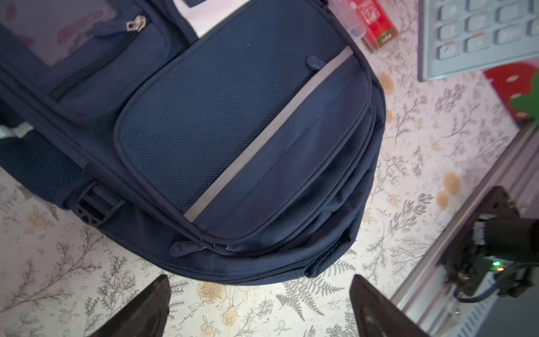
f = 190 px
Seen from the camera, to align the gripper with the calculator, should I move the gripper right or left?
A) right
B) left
A
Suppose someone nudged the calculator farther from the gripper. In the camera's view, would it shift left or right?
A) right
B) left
A
